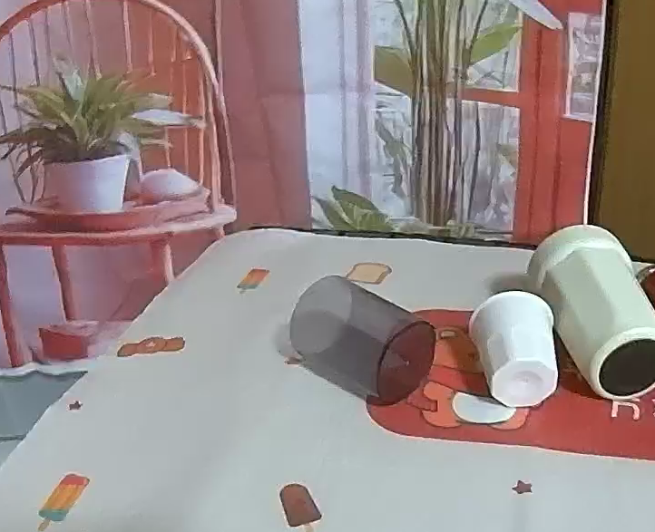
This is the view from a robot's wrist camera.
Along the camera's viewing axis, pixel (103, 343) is one hundred seven centimetres out.
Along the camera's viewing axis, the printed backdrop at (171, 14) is eighty-three centimetres out.
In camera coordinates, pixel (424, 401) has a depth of forty-seven centimetres.
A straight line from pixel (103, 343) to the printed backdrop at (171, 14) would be fifty-three centimetres long.
